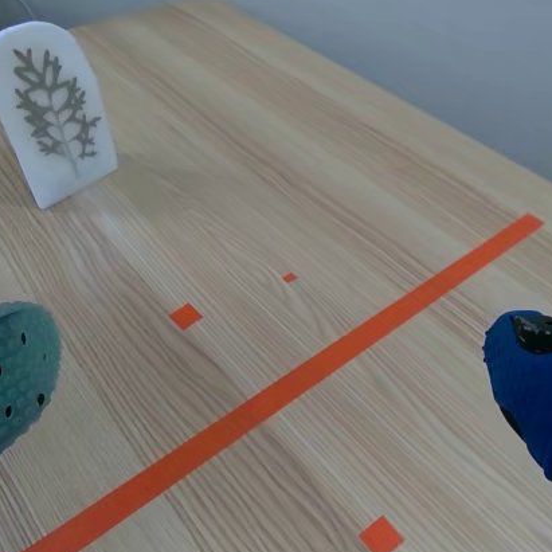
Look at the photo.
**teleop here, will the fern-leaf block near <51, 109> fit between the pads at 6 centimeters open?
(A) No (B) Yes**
A

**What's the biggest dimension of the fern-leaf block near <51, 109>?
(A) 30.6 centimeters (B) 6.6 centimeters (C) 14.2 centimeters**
C

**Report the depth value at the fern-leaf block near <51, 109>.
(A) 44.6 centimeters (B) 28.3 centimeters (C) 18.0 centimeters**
A

